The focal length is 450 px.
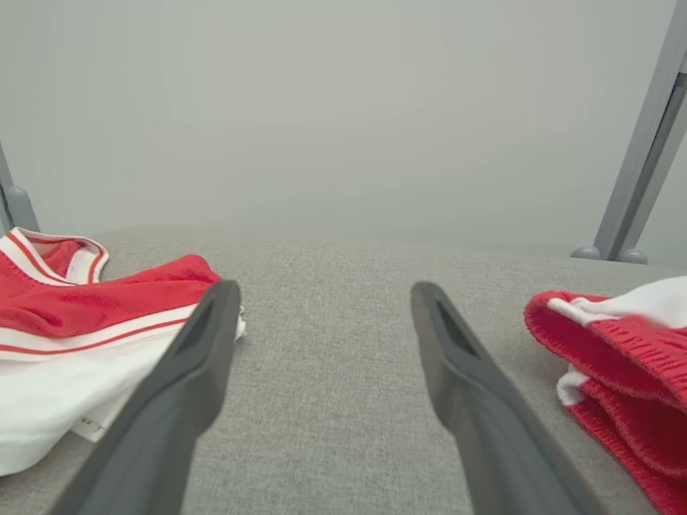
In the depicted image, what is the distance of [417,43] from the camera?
1.874 feet

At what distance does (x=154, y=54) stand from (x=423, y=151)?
403 millimetres

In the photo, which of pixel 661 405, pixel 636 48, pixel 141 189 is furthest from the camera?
pixel 141 189

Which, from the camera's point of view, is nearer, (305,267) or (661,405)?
(661,405)

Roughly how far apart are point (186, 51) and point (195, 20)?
43mm

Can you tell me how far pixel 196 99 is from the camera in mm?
651

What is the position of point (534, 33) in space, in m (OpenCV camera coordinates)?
(0.231, -0.272, 0.545)

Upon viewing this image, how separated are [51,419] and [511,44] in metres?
0.597

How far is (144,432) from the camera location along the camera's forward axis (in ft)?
0.221

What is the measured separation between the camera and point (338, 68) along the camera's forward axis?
23.63 inches

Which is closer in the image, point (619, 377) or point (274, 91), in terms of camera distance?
point (619, 377)

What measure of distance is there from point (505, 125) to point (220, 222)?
1.502 feet

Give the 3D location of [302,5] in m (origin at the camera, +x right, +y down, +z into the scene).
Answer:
(-0.051, -0.321, 0.570)

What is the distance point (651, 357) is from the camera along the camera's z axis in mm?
181

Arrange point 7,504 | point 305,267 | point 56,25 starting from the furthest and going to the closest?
1. point 56,25
2. point 305,267
3. point 7,504

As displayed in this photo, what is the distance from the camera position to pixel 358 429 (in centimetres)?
21.2

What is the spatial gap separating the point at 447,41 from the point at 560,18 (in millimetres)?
133

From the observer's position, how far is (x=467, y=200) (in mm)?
661

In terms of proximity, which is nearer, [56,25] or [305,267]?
[305,267]

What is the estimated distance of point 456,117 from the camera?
1.990ft

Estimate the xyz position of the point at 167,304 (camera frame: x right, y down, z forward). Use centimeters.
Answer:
(-10.7, 2.9, 27.3)

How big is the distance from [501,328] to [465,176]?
1.321 feet

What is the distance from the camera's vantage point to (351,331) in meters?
0.277
